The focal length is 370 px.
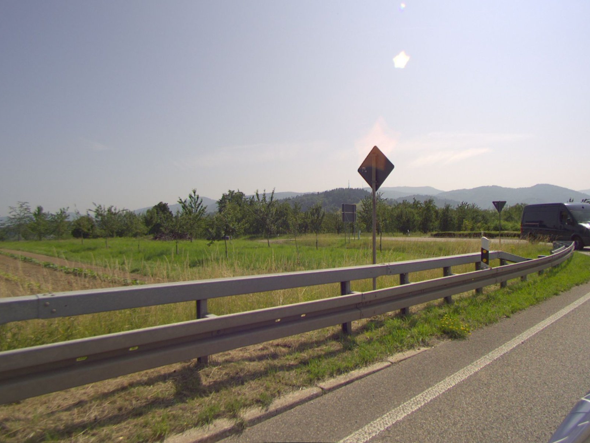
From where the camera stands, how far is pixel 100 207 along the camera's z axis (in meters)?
34.6

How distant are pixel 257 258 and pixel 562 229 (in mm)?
17477

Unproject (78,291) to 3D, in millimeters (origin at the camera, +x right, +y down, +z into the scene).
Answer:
(-8095, 2523, 13833)

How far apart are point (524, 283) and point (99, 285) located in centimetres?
1488

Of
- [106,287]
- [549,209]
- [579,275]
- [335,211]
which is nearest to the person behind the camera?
[579,275]

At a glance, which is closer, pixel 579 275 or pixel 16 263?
pixel 579 275

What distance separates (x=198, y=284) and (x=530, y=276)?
39.1 ft

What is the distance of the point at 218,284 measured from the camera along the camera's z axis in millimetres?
15202

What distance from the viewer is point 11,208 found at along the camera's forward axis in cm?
5406

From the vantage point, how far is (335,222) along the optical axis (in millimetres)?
73871

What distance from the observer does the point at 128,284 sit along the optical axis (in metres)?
15.1

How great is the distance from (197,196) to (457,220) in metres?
45.6

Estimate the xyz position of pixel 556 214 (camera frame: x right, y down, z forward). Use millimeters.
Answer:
(15218, -402, 21114)

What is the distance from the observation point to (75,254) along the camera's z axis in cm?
2935

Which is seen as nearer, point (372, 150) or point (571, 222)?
point (372, 150)

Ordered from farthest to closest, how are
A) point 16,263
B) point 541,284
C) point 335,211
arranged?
point 335,211, point 16,263, point 541,284

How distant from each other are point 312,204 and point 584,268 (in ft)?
64.6

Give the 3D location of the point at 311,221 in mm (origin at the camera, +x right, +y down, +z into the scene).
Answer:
(1341, 6, 28748)

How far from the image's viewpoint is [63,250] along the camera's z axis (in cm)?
3314

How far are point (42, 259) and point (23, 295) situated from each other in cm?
1509

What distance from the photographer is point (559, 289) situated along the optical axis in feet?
25.0

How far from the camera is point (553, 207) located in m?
21.6

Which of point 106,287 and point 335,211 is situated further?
point 335,211
